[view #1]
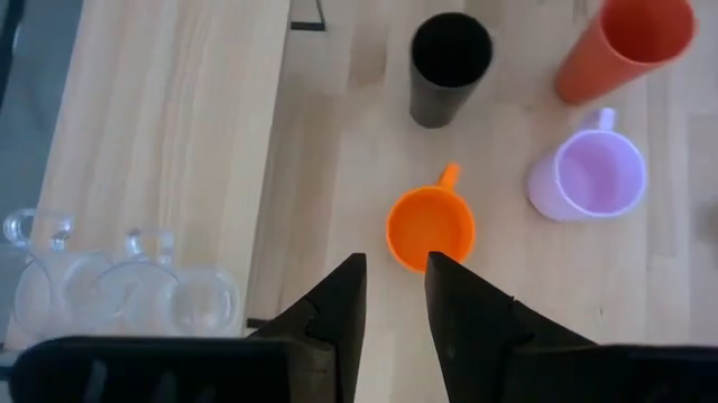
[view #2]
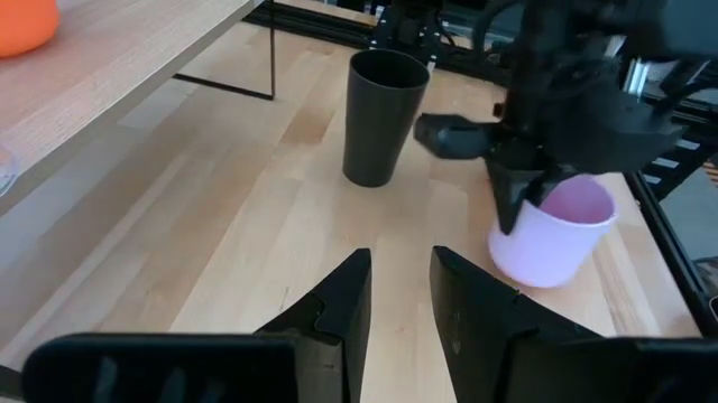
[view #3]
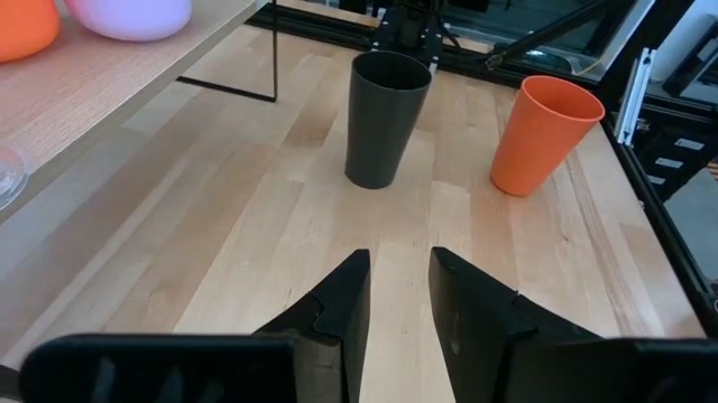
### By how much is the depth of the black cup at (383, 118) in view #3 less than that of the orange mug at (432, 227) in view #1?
6.7 cm

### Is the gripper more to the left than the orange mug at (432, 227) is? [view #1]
yep

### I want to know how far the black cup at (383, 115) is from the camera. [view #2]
34.2 cm

